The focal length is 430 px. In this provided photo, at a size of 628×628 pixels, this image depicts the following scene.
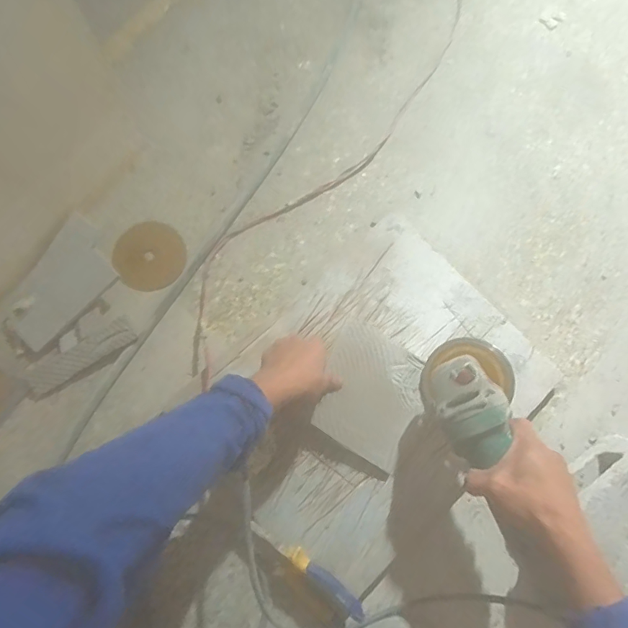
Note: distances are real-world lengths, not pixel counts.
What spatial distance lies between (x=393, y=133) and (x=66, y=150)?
473 millimetres

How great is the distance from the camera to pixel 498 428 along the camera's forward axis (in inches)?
17.40

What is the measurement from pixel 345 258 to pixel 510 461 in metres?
0.338

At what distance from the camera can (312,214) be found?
663 mm

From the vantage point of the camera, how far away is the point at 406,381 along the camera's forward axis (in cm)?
57.2

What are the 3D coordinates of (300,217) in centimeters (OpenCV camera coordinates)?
(-2.0, -14.6, 66.1)

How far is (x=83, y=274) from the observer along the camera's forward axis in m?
0.585

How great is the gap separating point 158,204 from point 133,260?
96 millimetres

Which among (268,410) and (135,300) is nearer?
(268,410)

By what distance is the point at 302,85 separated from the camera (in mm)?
721

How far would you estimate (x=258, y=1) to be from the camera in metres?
0.764

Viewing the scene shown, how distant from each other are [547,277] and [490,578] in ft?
1.398

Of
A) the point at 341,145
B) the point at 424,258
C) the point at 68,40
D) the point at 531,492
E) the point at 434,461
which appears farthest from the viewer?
the point at 341,145

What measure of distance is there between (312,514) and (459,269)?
15.72 inches

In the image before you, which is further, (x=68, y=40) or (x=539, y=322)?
(x=539, y=322)

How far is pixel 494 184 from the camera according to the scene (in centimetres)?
69.2

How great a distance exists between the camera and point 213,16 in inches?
29.05

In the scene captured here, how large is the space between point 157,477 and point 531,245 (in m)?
0.617

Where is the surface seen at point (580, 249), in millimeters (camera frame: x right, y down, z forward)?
(413, -100, 673)

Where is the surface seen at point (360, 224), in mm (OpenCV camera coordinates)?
(71, -136, 661)

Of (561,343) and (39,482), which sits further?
(561,343)

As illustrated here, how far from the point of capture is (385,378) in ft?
1.853

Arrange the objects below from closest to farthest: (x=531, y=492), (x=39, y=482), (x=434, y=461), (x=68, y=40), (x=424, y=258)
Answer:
(x=39, y=482), (x=531, y=492), (x=68, y=40), (x=434, y=461), (x=424, y=258)
